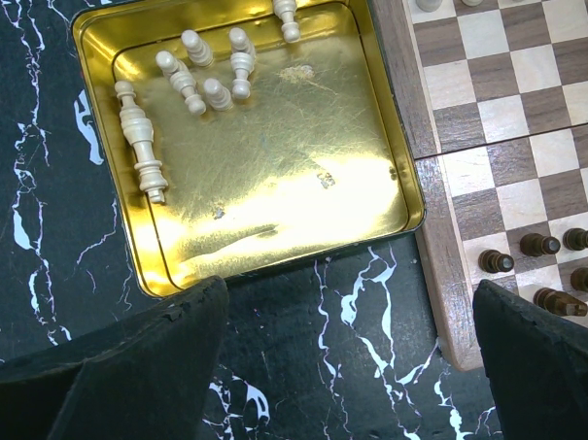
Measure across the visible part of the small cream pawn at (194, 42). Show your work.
Physical size ≈ 2.4 cm
Edges: (189, 30), (205, 65)
Size in the image = √((205 − 189)² + (65 − 30)²) = 38 px
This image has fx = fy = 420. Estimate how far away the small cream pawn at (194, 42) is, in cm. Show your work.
Distance from the camera = focal length × physical size / size in the image = 420 × 2.4 / 38 = 26.5 cm
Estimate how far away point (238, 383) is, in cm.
28.8
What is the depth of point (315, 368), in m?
0.293
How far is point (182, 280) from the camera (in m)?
0.282
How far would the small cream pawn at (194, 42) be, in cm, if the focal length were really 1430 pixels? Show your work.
Distance from the camera = focal length × physical size / size in the image = 1430 × 2.4 / 38 = 90.3 cm
